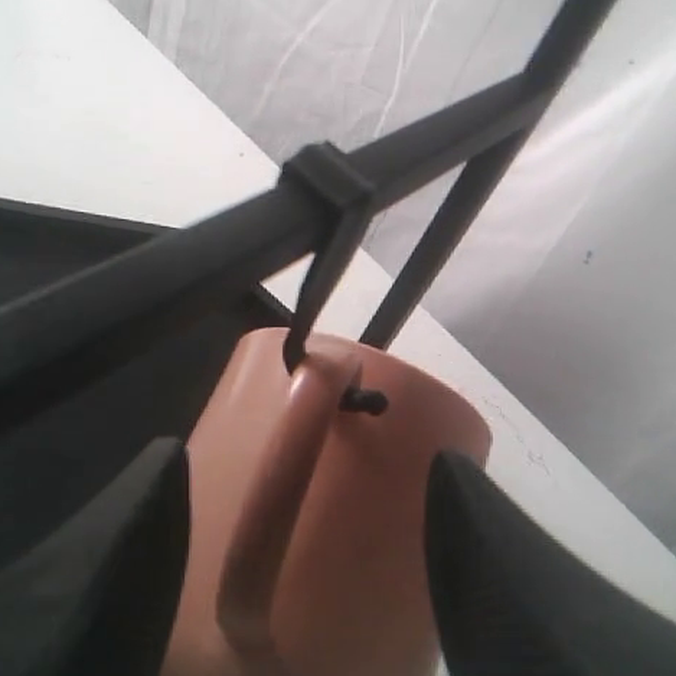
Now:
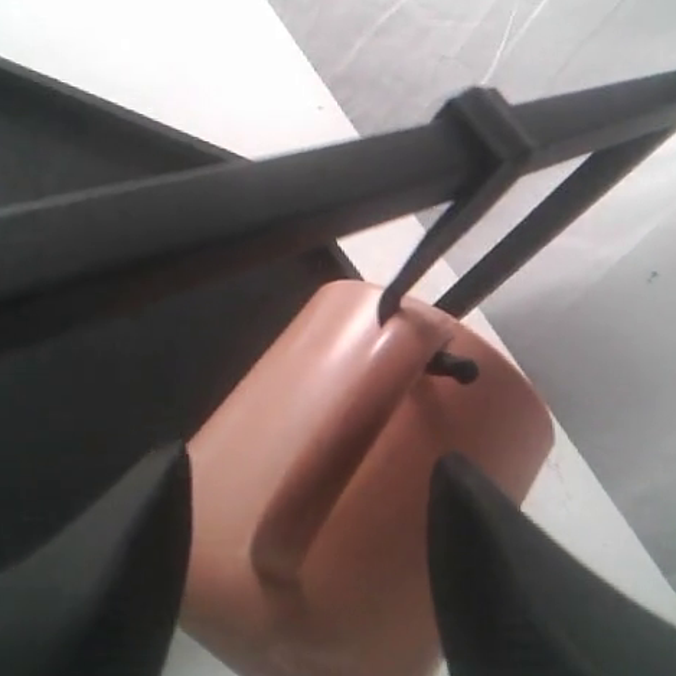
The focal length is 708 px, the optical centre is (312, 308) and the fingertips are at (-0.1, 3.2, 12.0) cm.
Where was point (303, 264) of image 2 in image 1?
[231, 313]
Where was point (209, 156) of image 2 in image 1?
[137, 234]
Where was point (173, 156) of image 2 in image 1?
[104, 241]
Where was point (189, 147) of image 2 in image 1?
[117, 230]
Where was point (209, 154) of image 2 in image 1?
[138, 232]
